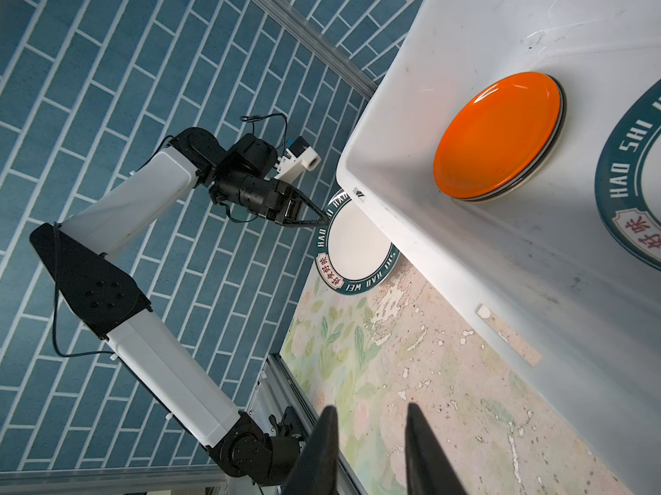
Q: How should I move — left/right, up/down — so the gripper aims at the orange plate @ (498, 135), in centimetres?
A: 15.8 right and 6.2 up
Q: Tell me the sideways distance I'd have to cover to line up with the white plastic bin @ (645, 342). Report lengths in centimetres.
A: 19.8 right
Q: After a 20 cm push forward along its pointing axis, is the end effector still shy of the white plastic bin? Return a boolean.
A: false
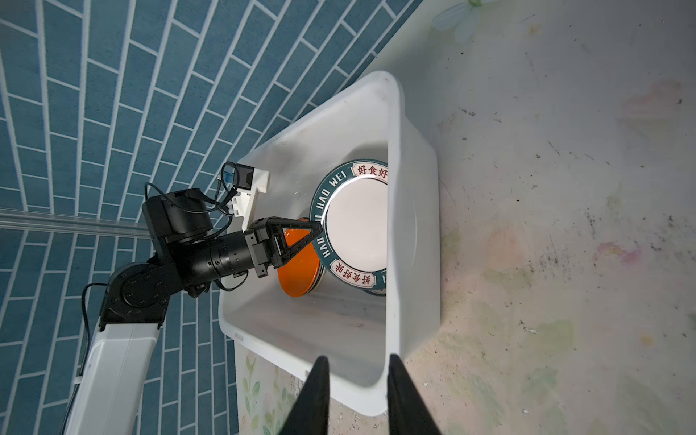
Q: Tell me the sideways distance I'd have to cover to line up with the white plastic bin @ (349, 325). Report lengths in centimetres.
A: 0.4 left
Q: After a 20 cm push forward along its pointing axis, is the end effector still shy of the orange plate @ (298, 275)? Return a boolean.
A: true
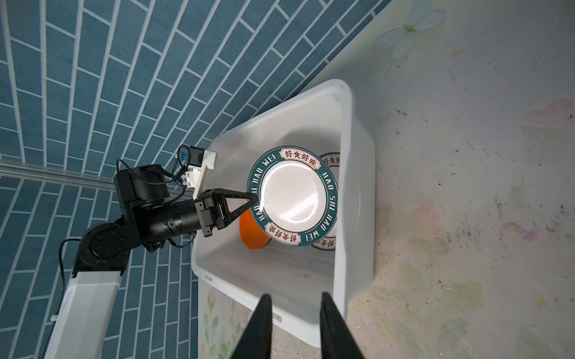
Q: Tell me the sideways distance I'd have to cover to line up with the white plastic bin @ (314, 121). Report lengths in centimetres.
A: 4.5 right
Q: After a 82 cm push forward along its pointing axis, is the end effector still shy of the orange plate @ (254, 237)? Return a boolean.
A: false
